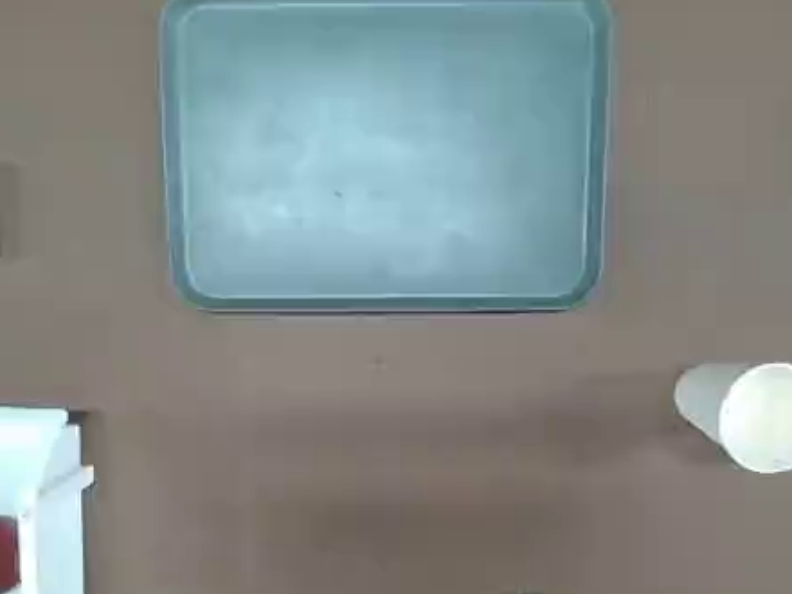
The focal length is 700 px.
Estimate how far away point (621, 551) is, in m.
0.611
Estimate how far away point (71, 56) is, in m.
0.547
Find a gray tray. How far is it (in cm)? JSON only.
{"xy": [384, 146], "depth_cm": 55.6}
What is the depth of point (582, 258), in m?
0.569
